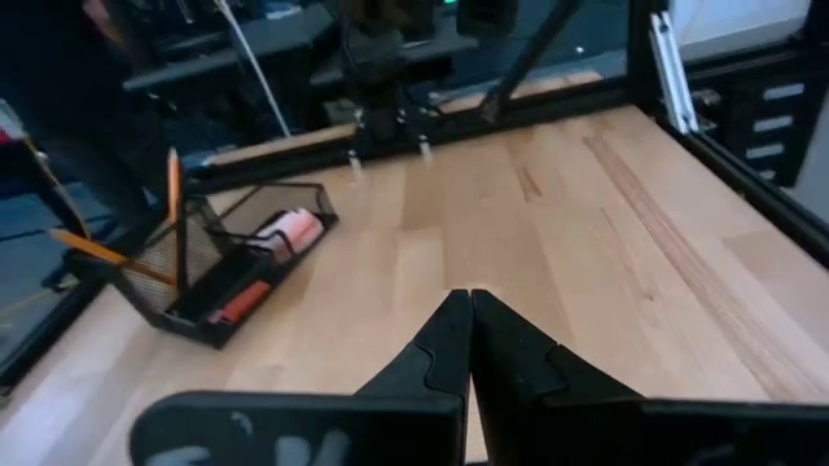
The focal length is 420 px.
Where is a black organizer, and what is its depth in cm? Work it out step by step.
Pixel: (228, 264)
Opposite edges: (149, 322), (299, 184)
Size in pixels = sqrt((299 - 149)^2 + (322 - 184)^2) = 204 px
Real size ≈ 21.7 cm
Depth = focal length * real size / size in pixels = 420 * 21.7 / 204 = 44.7 cm
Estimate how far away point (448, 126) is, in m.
0.62
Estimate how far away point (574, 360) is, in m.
0.07
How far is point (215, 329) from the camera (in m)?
0.38
